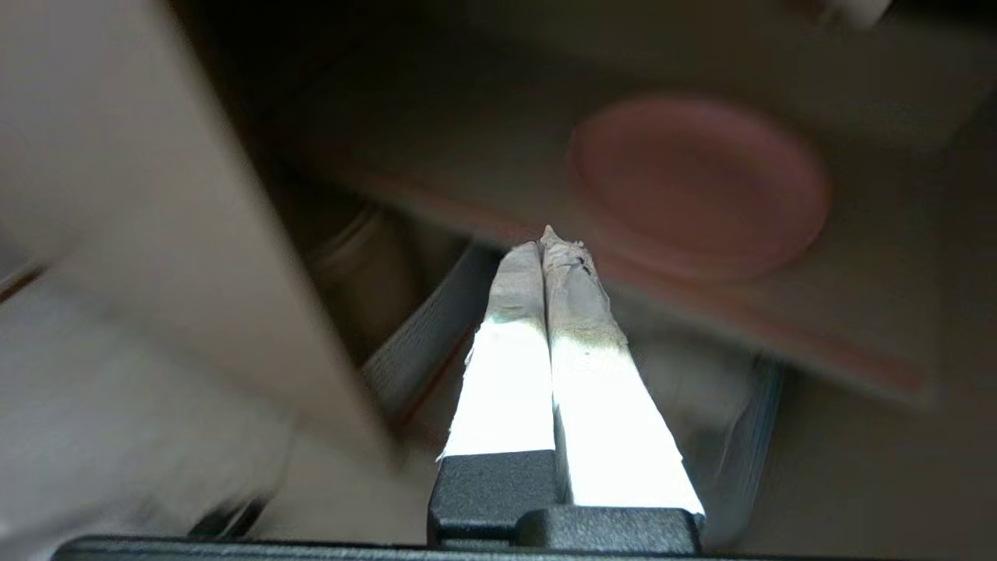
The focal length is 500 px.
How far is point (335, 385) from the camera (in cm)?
48.3
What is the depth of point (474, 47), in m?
0.57
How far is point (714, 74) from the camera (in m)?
0.49
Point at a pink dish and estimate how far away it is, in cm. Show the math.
Location: (701, 185)
Opposite edges: (572, 188), (829, 188)
Apparent span = 829 - 572 = 257 px
Real span ≈ 20.2 cm
Depth = focal length × real span / apparent span = 500 × 20.2 / 257 = 39.3 cm
